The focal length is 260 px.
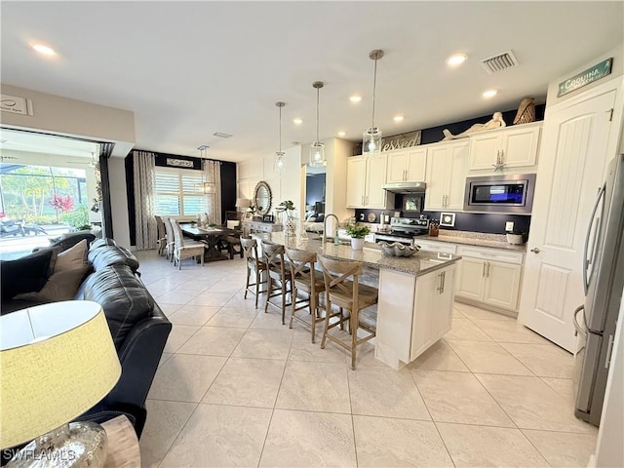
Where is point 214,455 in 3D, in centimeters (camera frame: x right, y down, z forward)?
(-55, 126, 146)

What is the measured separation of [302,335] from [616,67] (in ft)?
12.1

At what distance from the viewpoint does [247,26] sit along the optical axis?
76.7 inches

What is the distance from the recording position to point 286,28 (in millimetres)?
1969

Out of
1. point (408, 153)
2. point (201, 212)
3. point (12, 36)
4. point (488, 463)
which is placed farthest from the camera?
point (201, 212)

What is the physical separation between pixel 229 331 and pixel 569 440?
2793mm

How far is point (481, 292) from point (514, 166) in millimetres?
1659

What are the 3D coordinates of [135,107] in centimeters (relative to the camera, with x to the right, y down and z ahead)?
(-250, -178, 363)

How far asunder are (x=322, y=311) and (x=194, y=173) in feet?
21.8

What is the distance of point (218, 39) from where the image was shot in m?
2.10

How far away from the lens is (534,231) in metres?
2.88

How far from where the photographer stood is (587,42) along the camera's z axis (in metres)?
2.09

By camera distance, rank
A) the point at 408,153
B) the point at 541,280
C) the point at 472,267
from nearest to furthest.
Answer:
the point at 541,280, the point at 472,267, the point at 408,153

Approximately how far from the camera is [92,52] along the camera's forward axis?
2289 millimetres

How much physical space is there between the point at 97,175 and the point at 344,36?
5.54m

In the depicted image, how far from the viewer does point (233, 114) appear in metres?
3.91

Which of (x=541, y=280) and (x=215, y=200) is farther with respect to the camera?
(x=215, y=200)

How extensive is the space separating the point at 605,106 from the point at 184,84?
408 centimetres

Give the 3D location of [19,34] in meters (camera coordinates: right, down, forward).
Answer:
(-2.33, -1.59, 2.05)

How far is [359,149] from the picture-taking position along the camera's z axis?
17.8ft

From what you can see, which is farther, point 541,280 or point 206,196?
point 206,196

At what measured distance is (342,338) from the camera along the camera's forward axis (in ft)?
8.71

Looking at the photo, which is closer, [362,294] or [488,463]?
[488,463]
